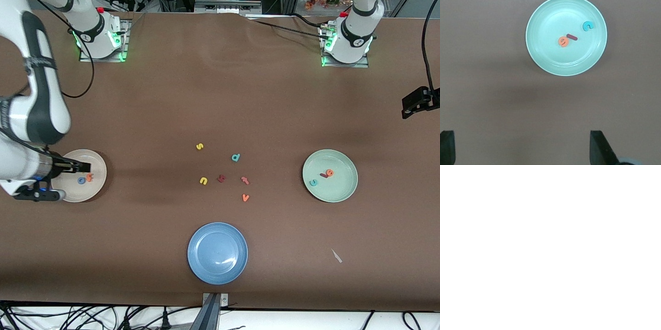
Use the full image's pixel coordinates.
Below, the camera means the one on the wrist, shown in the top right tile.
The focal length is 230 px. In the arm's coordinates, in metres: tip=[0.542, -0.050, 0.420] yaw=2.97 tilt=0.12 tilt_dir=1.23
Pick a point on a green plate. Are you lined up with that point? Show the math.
Green plate: pixel (548, 46)
Where the gripper would land: (536, 40)
Gap right in the picture ≈ 0.027 m
Gap up in the picture ≈ -0.018 m
Picture right, in the arm's axes = (cos(yaw), sin(yaw)) = (cos(2.97), sin(2.97)) = (-0.985, 0.171)
Picture up, in the arm's axes = (-sin(yaw), cos(yaw)) = (-0.171, -0.985)
Move = gap right · picture right + gap up · picture up = 0.027 · (-0.985, 0.171) + (-0.018) · (-0.171, -0.985) = (-0.024, 0.022) m
New position = tip + move = (0.542, -0.050) + (-0.024, 0.022) = (0.518, -0.028) m
Distance to move = √((-0.024)² + 0.022²) = 0.033 m
Lined up (within 0.02 m)? 0.033 ≥ 0.02, so no
